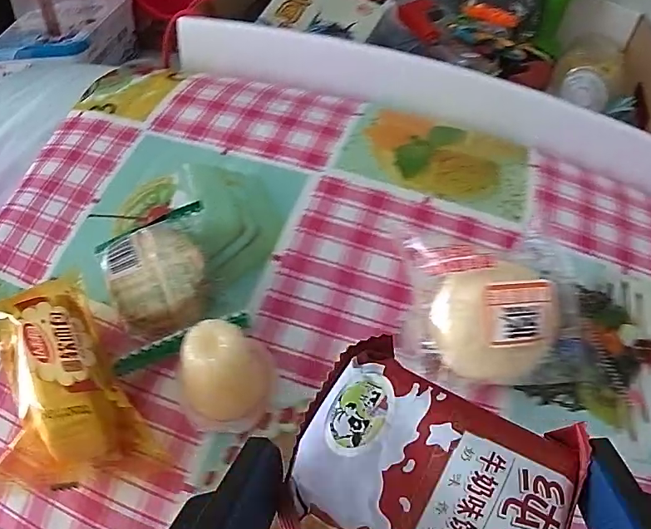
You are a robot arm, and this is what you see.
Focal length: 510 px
- the point at column 452, row 3 camera range: 19.2 inches
- shallower of the point at column 131, row 118 and the point at column 645, row 427: the point at column 645, row 427
- line length the point at column 645, row 427 to the point at column 454, row 159: 7.7 inches
- the point at column 321, row 134 camera distance: 12.5 inches
- camera-to-point at column 17, row 312 distance: 7.4 inches
- the point at column 357, row 116 distance from viewpoint: 13.0 inches
